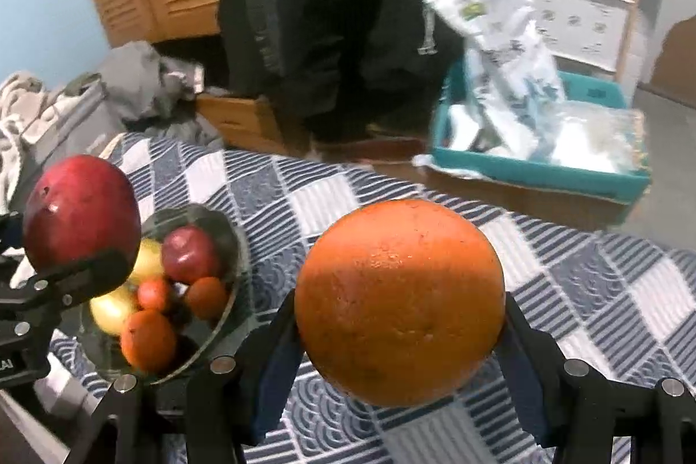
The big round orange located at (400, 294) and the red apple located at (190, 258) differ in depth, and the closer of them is the big round orange.
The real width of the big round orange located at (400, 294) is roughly two inches.
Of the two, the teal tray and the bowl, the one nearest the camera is the bowl.
